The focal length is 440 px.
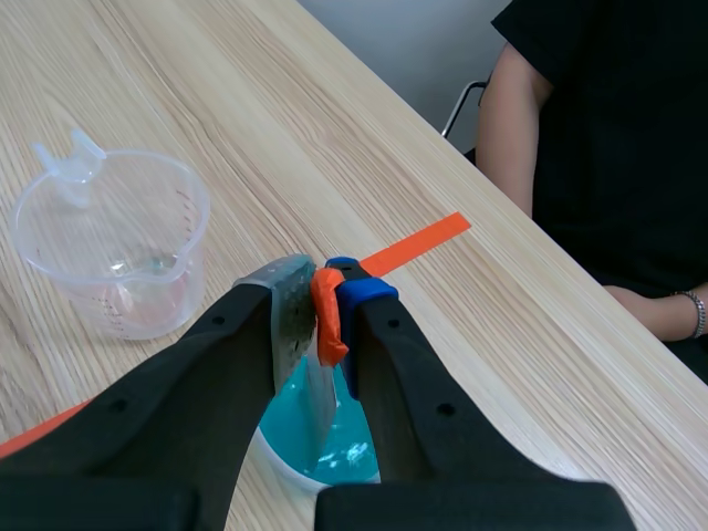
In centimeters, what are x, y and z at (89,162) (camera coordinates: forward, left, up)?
(25.3, 16.1, 6.0)

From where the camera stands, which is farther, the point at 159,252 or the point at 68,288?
the point at 159,252

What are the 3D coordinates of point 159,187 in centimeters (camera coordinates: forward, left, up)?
(26.7, 12.4, 4.7)

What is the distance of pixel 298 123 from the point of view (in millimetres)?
427

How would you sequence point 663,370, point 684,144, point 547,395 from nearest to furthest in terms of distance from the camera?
point 547,395, point 663,370, point 684,144

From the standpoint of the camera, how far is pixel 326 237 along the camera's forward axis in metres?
0.355

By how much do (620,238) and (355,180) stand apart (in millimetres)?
361

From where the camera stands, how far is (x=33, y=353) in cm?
25.8

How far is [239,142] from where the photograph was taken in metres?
0.395

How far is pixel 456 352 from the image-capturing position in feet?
1.049

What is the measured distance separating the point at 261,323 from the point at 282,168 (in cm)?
31.0

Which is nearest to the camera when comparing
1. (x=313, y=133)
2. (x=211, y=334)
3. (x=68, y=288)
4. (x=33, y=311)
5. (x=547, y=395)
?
(x=211, y=334)

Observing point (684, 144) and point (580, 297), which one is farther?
point (684, 144)

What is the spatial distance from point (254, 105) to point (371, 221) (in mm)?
174

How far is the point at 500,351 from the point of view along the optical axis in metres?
0.328

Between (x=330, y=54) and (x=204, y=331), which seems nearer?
(x=204, y=331)

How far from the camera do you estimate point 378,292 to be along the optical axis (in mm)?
102

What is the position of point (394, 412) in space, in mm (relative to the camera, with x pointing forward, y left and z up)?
(75, -6, -26)

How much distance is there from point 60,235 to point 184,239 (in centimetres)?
7.3

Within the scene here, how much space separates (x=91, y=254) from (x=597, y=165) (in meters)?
0.541

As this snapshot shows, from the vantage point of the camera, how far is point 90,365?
26.1 cm

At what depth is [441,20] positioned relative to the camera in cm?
74.0

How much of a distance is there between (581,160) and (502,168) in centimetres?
9.6
